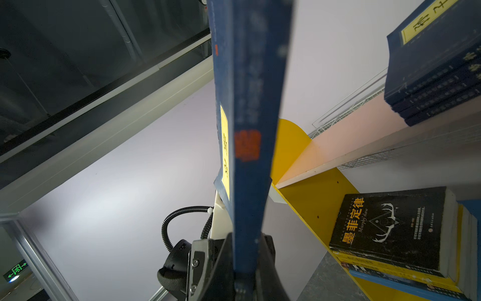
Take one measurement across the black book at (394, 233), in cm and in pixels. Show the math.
Physical span ≈ 14.6 cm
Edges: (388, 263), (405, 190)
Apparent span = √((405 − 388)² + (263 − 190)²) = 75 px
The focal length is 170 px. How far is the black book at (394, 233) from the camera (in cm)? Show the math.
Depth = focal length × physical span ÷ apparent span = 170 × 14.6 ÷ 75 = 33.1 cm
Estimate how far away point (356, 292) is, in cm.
51.3
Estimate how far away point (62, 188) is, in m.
0.659
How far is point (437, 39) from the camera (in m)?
0.152
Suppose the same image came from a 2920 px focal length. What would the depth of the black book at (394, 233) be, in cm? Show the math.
Depth = focal length × physical span ÷ apparent span = 2920 × 14.6 ÷ 75 = 568.4 cm
